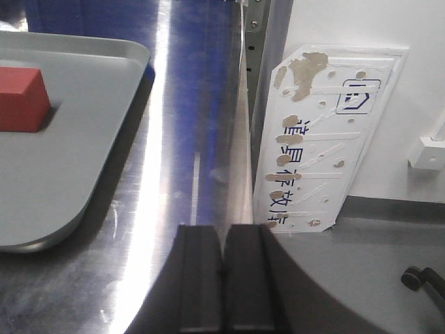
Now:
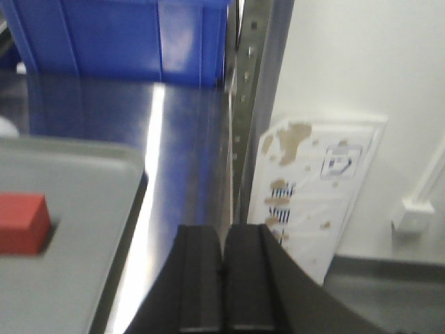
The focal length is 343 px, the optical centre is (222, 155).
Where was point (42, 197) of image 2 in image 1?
[38, 70]
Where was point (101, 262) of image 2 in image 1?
[105, 138]
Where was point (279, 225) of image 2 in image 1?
[291, 165]
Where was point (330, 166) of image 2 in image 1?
[346, 101]
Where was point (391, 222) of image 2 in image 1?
[408, 160]
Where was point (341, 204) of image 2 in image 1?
[356, 142]
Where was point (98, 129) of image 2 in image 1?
[99, 34]
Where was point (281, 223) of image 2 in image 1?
[293, 162]
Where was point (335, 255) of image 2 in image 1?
[348, 194]
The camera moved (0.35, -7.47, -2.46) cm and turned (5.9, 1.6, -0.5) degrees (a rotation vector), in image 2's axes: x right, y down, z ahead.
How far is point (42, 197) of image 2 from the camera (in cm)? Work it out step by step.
Same point in image 1: (38, 70)
Lens distortion: small
With the camera's turn undone = (38, 70) rotated by (-5.9, -1.6, 0.5) degrees = (30, 104)
Parallax in y = 104 - 197 = -93 px
Pixels from centre = 104 - 155 = -51 px
Depth = (focal length * move down - pixels from centre * move ahead) / parallax = (343 * (-7.47) - (-51) * (-2.46)) / (-93) = (-2562.21 - 125.46) / (-93) = -2687.67 / (-93) = 28.9 cm
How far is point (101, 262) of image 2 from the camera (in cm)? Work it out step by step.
Same point in image 1: (105, 138)
Lens distortion: small
With the camera's turn undone = (105, 138) rotated by (-5.9, -1.6, 0.5) degrees = (94, 172)
Parallax in y = 172 - 262 = -90 px
Pixels from centre = 172 - 155 = 17 px
Depth = (focal length * move down - pixels from centre * move ahead) / parallax = (343 * (-7.47) - 17 * (-2.46)) / (-90) = (-2562.21 - (-41.82)) / (-90) = -2520.39 / (-90) = 28.0 cm
